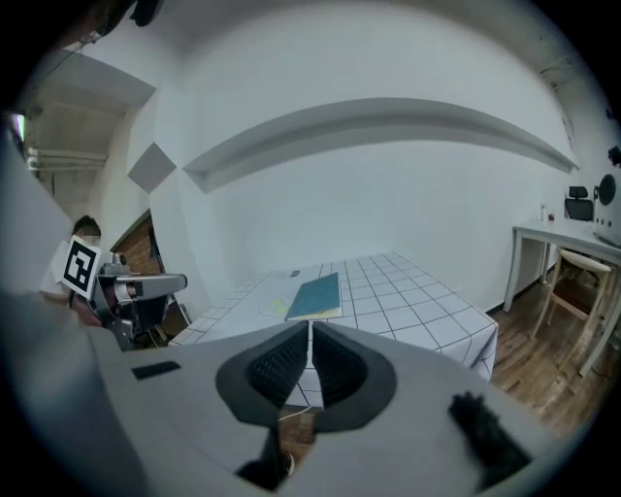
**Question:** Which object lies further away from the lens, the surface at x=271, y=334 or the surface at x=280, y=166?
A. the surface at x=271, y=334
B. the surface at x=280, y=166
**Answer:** B.

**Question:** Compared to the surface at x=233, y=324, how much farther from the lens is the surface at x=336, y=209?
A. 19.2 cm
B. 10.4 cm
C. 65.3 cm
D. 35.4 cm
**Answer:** D.

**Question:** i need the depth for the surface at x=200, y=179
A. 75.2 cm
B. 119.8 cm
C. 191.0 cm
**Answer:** A.

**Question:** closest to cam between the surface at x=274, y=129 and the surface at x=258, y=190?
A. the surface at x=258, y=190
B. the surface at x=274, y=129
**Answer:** B.

